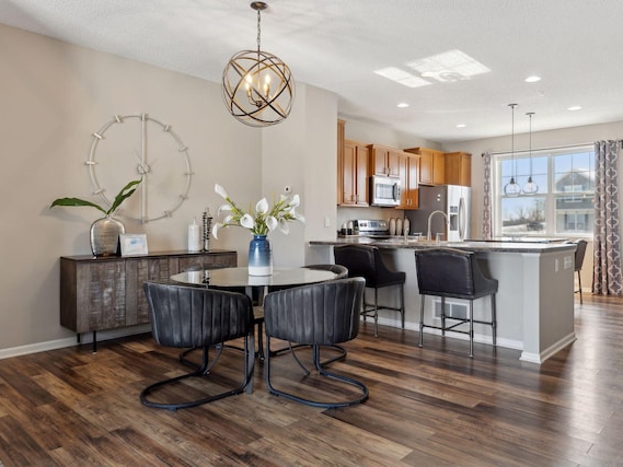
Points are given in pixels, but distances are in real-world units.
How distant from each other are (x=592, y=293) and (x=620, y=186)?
1.67 meters

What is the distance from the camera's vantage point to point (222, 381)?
317 cm

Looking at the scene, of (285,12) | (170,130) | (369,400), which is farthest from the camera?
(170,130)

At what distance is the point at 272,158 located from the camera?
5.58m

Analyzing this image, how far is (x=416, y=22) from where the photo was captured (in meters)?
3.65

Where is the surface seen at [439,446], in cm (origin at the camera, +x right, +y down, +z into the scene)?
(62, 103, 224)

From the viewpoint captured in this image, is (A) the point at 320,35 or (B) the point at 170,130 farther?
(B) the point at 170,130

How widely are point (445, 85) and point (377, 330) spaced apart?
2.87 m

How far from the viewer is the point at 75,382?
3.15 metres

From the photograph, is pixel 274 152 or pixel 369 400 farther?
pixel 274 152

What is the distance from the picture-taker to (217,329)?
2.72m

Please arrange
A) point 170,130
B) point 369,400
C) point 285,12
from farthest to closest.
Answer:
1. point 170,130
2. point 285,12
3. point 369,400

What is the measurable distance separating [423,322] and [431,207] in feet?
12.6

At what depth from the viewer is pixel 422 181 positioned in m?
7.89

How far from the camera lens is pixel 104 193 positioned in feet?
14.2

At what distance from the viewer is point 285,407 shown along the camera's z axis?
271 cm

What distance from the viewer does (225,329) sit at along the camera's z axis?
2.75m

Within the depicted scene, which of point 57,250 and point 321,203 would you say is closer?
point 57,250

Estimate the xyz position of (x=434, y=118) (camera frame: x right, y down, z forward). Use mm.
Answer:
(1823, -1710, 6921)

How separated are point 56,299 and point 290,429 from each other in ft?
8.91

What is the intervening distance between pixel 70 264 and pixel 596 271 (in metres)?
7.13

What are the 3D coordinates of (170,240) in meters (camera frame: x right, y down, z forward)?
(-1.47, 0.07, 4.82)

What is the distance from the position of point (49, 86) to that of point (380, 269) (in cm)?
338
